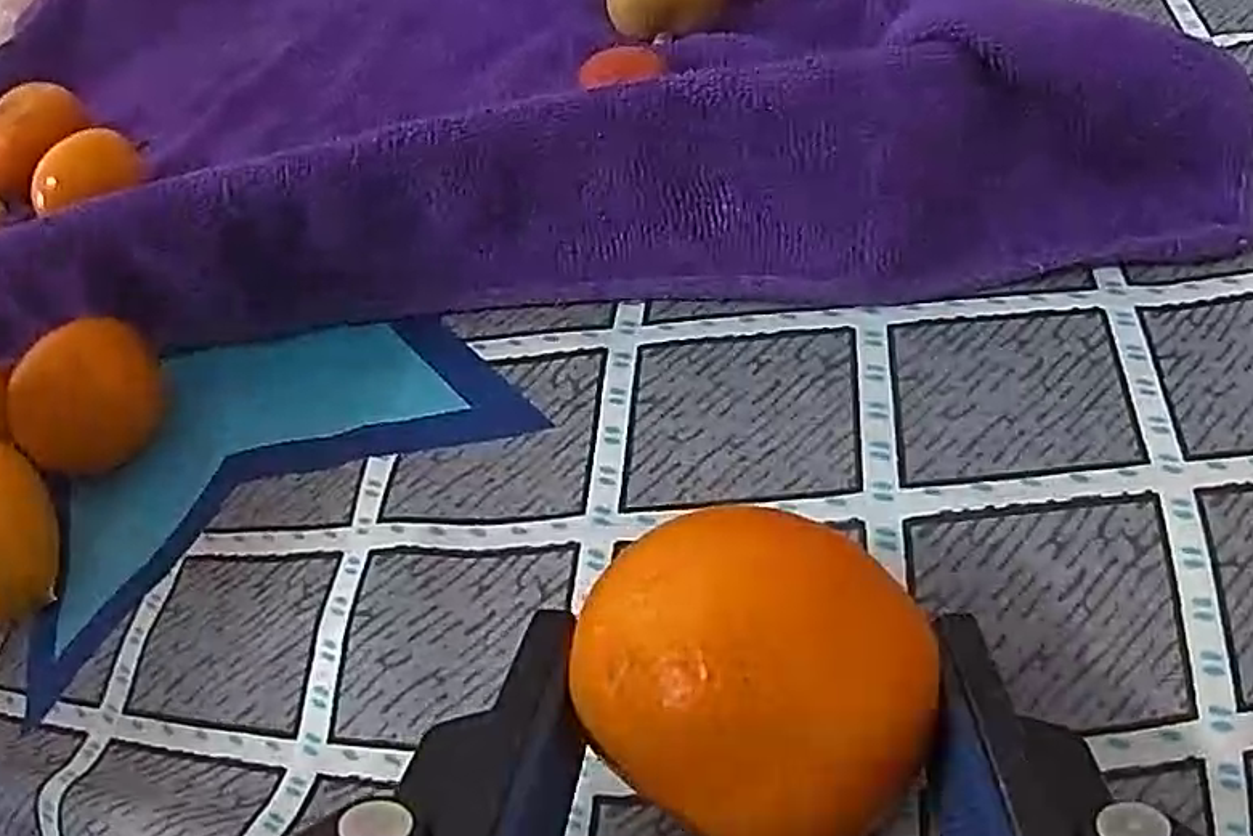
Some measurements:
- Give me the width of the orange at column 754, row 669, please. In cm, please.
- About 3.8 centimetres, judging by the image.
